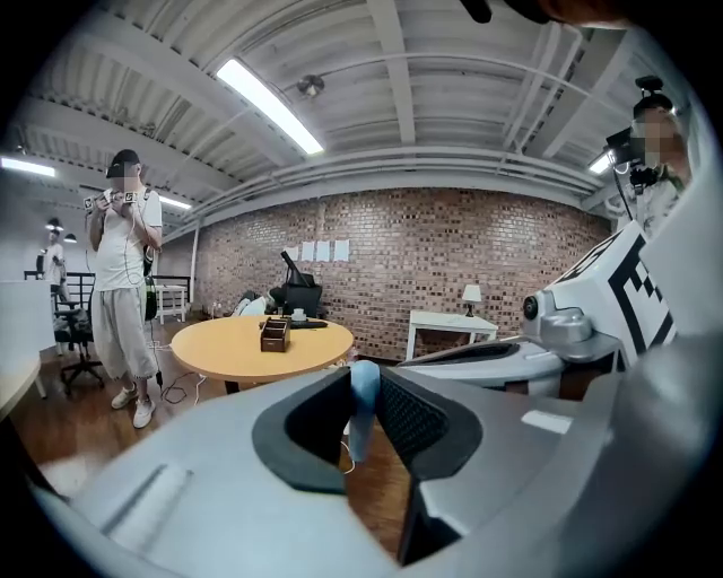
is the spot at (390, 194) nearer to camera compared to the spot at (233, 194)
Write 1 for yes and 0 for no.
1
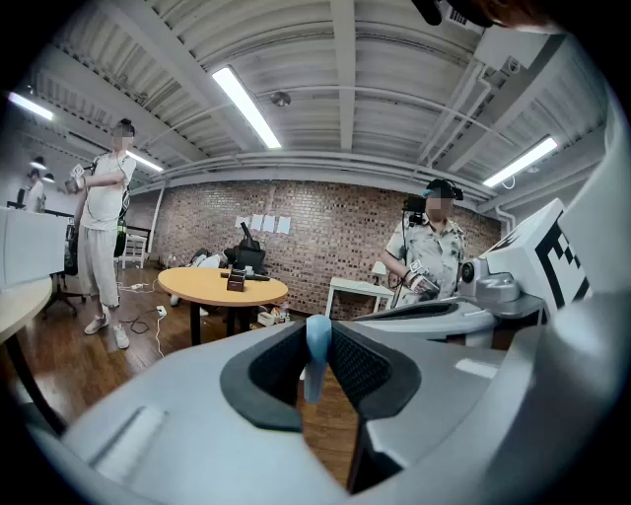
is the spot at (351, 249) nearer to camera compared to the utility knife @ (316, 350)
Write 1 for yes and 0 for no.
0
